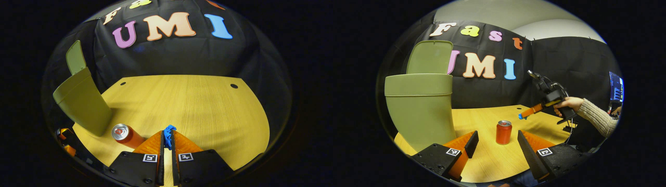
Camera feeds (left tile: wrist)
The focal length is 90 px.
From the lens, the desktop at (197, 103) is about 33.2 cm away.
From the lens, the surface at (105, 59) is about 65.3 cm away.
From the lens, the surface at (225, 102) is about 30.7 cm away.
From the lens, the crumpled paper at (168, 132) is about 14.0 cm away.
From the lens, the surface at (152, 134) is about 25.4 cm away.
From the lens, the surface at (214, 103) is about 31.5 cm away.
